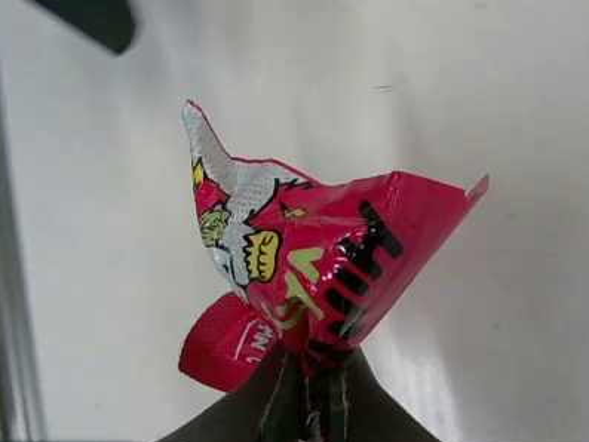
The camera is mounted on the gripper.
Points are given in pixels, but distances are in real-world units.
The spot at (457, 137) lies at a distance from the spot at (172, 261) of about 13 cm.
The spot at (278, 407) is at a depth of 10 cm.
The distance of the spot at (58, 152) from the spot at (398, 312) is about 19 cm.
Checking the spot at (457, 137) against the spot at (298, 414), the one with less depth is the spot at (298, 414).
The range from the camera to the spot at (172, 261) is 26 cm.
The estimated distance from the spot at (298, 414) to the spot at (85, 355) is 19 cm.
